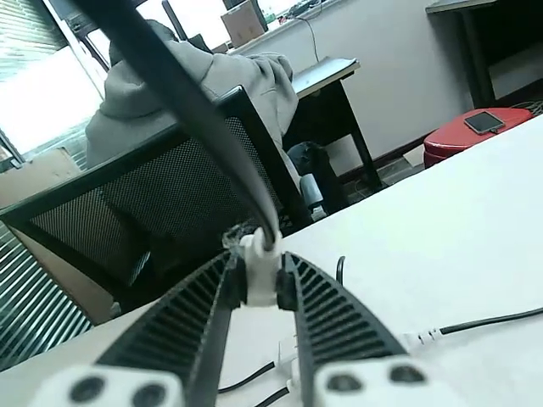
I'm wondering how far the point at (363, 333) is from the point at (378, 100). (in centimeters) approximately 163.6 centimeters
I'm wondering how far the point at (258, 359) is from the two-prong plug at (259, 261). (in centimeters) approximately 23.4 centimeters
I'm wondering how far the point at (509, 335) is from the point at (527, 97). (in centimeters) approximately 172.0 centimeters
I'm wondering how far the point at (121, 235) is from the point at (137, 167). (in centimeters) approximately 14.6 centimeters
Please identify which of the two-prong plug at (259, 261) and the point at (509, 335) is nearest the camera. the two-prong plug at (259, 261)
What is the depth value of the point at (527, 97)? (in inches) approximately 63.0 inches
